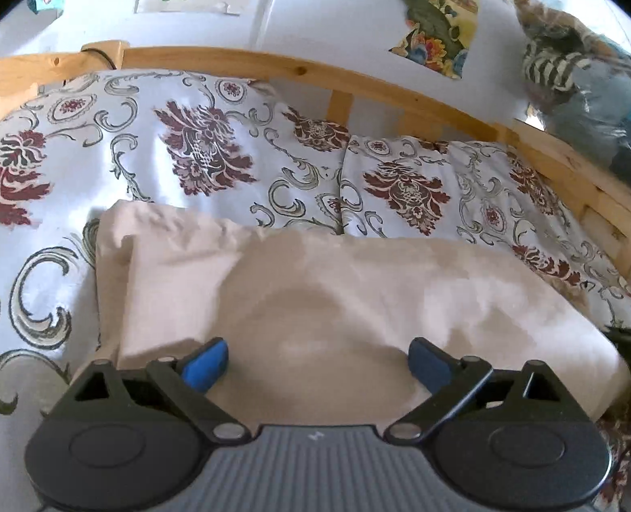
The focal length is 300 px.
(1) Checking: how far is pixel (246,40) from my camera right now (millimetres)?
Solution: 534 millimetres
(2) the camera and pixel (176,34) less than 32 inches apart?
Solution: Yes
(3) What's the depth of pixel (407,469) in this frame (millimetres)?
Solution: 44 millimetres
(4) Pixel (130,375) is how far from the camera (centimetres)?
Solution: 7.8 centimetres
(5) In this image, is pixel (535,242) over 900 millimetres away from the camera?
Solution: No
